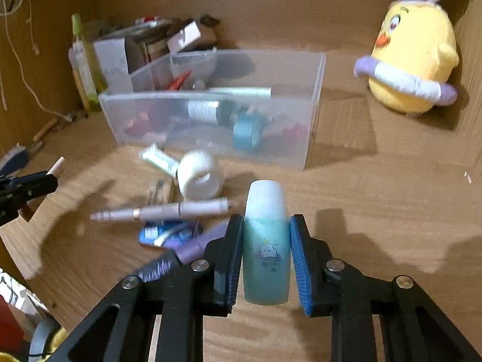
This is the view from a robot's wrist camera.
Would moving the pen near (189, 209) a bit to the right, as the camera sees it, bring it sideways closer to the white cap near (265, 201)? -> Yes.
Would shifting the pen near (189, 209) to the left, in the camera's view, reduce its clearance from the white cap near (265, 201)? -> No.
